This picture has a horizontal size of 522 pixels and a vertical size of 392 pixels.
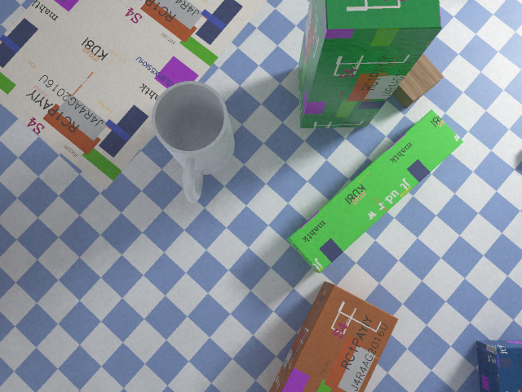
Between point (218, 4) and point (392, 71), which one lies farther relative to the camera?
point (218, 4)

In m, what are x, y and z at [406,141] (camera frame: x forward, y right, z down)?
(0.459, 0.148, -0.055)

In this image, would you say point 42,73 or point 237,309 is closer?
point 237,309

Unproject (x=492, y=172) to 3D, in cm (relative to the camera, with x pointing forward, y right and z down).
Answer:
(49.0, 25.0, -2.5)

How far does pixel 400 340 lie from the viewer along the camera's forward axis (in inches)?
18.38

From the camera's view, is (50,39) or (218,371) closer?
(218,371)

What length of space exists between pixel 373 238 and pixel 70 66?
0.386 m

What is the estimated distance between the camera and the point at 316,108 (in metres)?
0.433

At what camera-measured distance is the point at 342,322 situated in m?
0.404

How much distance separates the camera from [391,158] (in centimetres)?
45.7

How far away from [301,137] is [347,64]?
16.5 centimetres

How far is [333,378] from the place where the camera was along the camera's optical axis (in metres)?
0.398

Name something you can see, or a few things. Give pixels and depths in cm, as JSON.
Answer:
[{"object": "box", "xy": [360, 56], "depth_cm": 32.4}]

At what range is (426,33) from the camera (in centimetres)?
29.2

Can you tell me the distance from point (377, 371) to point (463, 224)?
17.9 centimetres

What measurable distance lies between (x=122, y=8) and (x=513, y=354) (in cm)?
54.6

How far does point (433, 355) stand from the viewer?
0.464 m

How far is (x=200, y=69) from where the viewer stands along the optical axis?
509 millimetres
